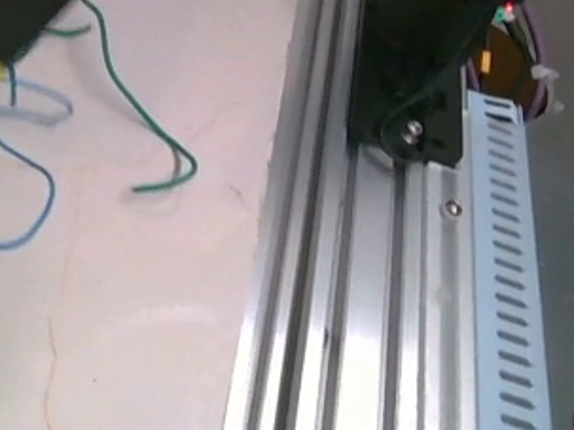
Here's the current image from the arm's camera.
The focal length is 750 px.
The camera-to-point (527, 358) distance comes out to 41 cm.
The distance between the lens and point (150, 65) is 41 cm.
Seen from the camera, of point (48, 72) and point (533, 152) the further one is point (533, 152).
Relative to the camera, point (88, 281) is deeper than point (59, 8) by 15 cm.
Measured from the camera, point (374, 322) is 38 cm away.
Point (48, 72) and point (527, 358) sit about 29 cm from each other.
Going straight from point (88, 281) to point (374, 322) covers 14 cm.
